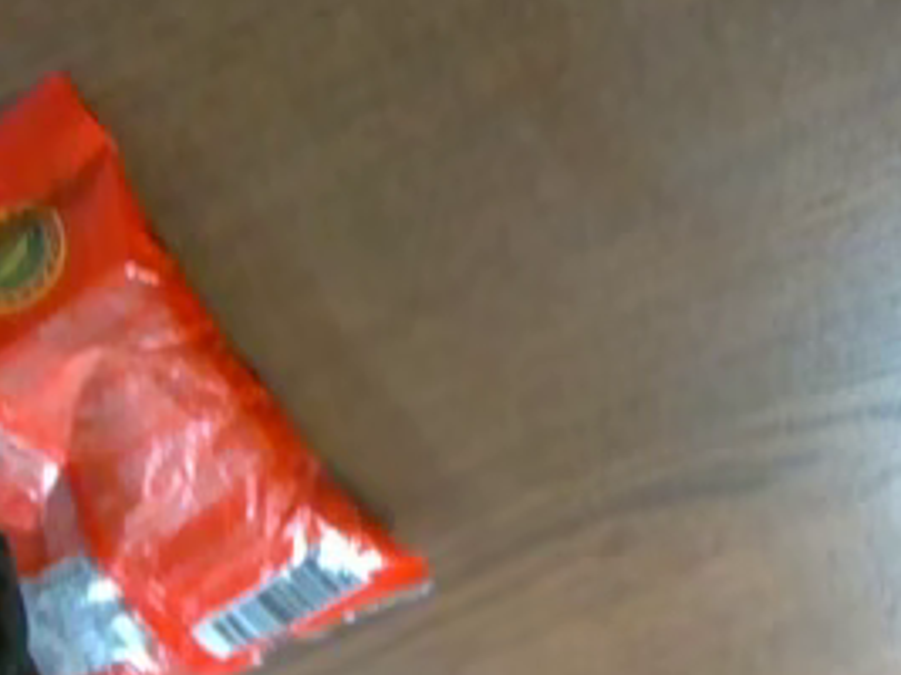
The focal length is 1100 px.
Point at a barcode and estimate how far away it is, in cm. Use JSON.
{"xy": [291, 599], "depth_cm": 28.5}
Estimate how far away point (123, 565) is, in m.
0.276
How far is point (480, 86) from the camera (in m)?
0.288
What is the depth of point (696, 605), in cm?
32.0
